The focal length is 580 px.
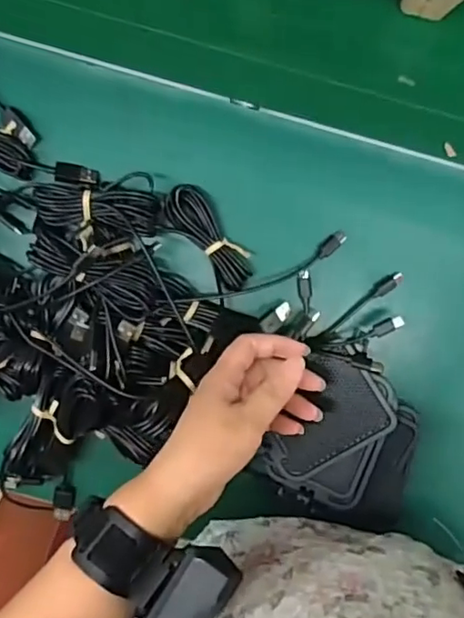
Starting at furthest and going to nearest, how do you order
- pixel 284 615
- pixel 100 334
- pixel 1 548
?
pixel 1 548 > pixel 100 334 > pixel 284 615

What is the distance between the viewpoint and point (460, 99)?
1.588 ft

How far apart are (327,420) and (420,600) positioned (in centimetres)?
14.9

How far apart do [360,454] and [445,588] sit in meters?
0.119

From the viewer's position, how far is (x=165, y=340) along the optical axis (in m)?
0.446

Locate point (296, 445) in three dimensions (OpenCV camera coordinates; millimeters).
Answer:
(51, 108, 452)

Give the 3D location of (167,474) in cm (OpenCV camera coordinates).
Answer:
(-3.7, 9.6, 33.4)

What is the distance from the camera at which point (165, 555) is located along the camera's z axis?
328mm

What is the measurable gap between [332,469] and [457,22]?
0.350 meters

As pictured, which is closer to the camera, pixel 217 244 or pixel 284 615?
pixel 284 615

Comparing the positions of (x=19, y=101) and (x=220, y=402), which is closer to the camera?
(x=220, y=402)

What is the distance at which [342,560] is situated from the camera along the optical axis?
0.353 m

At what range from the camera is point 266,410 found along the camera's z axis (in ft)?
1.156

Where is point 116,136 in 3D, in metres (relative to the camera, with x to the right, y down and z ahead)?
(-0.088, -0.131, 0.447)

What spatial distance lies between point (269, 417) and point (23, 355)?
0.197m

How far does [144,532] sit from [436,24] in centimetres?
40.8

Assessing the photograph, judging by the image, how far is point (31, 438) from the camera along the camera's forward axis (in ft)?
1.479

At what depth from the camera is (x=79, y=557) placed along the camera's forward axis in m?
0.315

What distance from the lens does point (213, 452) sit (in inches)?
13.16

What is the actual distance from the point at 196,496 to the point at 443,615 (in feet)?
0.496

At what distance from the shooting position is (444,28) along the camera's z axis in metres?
0.435

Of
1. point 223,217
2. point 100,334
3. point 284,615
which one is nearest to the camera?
point 284,615

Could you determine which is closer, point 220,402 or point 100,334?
point 220,402
